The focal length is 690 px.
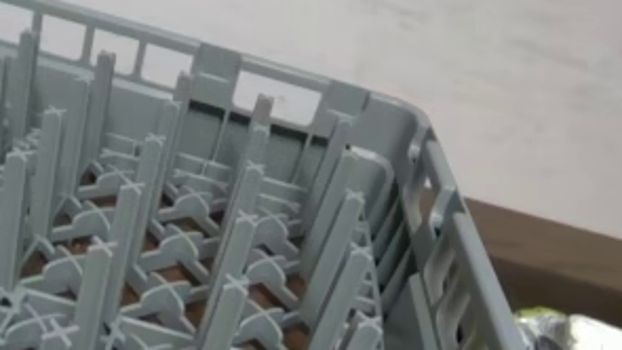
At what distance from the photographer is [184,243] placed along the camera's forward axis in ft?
1.327

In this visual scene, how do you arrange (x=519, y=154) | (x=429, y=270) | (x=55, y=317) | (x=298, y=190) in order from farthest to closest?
(x=519, y=154), (x=298, y=190), (x=429, y=270), (x=55, y=317)

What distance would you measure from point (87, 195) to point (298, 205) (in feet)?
0.499

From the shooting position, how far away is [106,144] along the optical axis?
500 millimetres

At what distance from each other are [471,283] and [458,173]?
1.164 feet

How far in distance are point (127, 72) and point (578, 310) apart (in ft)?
1.206

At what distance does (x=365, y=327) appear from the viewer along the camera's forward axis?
0.267m

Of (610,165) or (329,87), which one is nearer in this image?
(329,87)

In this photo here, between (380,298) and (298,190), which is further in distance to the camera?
(298,190)

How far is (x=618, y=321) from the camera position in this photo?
0.527 m

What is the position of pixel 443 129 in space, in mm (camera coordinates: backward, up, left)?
(-641, 39, -113)

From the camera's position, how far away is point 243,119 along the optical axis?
517 millimetres

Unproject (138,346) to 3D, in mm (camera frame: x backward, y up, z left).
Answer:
(-315, -82, 83)

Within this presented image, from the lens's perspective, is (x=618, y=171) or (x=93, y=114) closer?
(x=93, y=114)

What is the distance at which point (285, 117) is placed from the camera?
1.683 feet

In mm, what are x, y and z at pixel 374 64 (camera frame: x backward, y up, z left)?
(-613, 93, -50)

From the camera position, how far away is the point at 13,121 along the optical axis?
454mm

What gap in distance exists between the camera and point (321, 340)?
1.112 feet

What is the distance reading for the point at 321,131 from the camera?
51.9 cm

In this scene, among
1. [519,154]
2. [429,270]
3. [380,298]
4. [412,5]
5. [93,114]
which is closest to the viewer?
[429,270]

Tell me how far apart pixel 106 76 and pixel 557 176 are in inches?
16.66

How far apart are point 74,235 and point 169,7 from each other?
0.262 meters

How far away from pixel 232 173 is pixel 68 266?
0.189 metres
